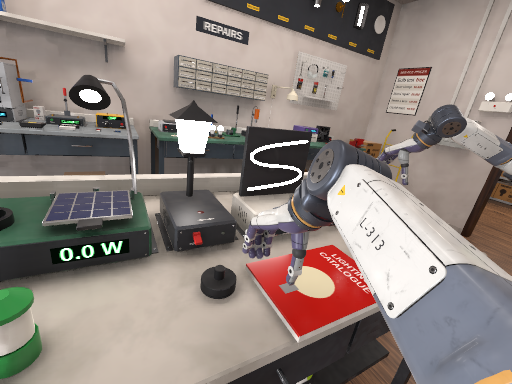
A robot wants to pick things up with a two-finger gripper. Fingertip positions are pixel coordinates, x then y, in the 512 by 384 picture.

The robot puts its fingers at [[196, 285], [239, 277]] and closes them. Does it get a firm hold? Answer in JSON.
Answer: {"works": true}

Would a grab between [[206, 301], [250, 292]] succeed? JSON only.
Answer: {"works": false, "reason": "slips"}

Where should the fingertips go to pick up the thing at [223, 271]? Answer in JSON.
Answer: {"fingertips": [[196, 280], [240, 282]]}

